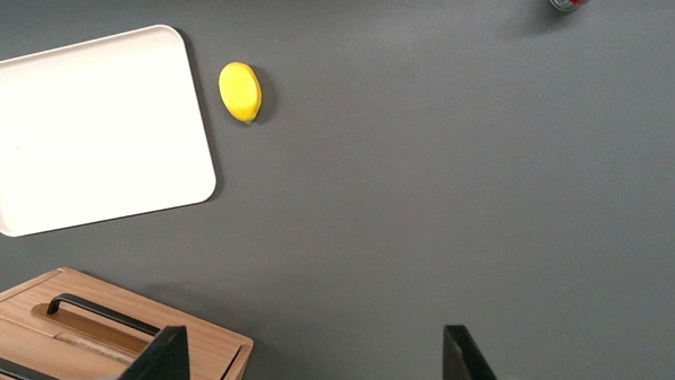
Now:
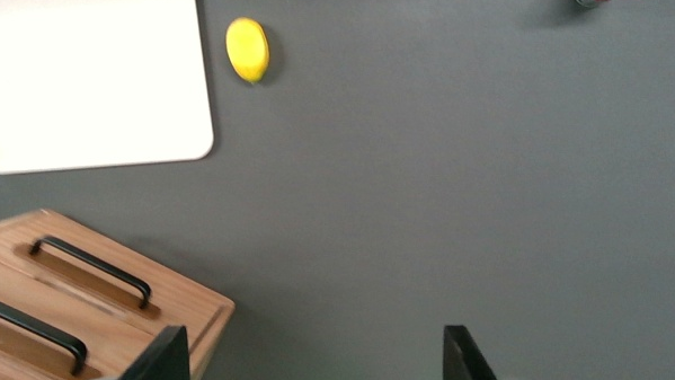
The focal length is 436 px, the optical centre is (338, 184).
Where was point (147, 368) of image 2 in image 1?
on the gripper
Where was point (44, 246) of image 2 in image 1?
[62, 304]
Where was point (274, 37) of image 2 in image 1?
[265, 77]
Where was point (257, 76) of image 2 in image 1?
[252, 115]
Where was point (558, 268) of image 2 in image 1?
[574, 272]
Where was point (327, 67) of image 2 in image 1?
[319, 99]
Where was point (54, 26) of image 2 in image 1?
[56, 91]
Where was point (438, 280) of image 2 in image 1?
[455, 296]
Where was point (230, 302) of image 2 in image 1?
[248, 341]
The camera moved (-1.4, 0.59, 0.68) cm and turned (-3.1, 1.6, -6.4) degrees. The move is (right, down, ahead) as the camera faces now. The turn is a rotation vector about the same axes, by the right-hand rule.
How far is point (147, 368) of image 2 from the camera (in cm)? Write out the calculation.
Match in image 1: it moves with the camera, so can't triangulate
Estimated depth ≈ 11.5 cm
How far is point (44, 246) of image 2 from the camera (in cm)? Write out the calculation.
Match in image 1: (62, 304)
Lens distortion: small
Corrected for the turn = (62, 304) rotated by (3.1, -1.6, 6.4) degrees = (37, 249)
Shift in x = 37 - 44 = -7 px, too small to triangulate
Estimated depth ≈ 59.8 cm
